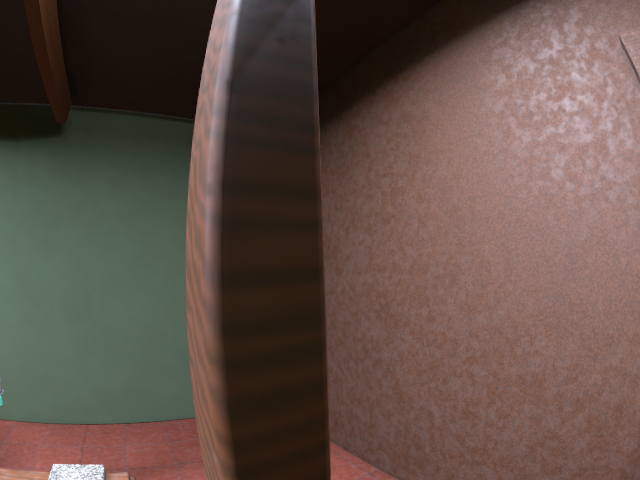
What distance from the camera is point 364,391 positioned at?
2.33 m

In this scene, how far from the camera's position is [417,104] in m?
2.01

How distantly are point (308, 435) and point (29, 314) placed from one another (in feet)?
12.24

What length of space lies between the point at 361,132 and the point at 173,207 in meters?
2.23

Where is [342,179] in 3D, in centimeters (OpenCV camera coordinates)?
(19.6, -52.7, 272.2)

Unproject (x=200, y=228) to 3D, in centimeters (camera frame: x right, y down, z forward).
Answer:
(-7.0, -0.7, 17.6)

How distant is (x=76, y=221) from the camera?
2.69 meters

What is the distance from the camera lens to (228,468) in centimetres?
14.8

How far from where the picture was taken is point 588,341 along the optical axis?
1042mm

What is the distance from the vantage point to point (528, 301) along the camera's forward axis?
4.404 ft

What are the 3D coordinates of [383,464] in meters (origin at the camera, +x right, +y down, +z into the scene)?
(0.507, 1.793, 2.058)

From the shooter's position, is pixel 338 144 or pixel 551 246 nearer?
pixel 551 246

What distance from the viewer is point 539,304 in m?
1.29

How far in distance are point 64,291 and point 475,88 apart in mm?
4005

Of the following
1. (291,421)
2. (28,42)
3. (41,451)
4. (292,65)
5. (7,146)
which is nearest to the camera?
(291,421)

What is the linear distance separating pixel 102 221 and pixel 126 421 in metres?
2.23

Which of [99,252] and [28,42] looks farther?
[99,252]

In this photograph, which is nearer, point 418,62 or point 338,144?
point 418,62

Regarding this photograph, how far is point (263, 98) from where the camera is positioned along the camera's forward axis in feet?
0.63

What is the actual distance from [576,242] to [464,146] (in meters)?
0.87

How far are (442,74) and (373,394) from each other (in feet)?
7.82

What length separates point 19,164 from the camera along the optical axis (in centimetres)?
231.3

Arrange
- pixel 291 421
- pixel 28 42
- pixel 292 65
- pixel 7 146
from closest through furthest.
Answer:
pixel 291 421 < pixel 292 65 < pixel 28 42 < pixel 7 146
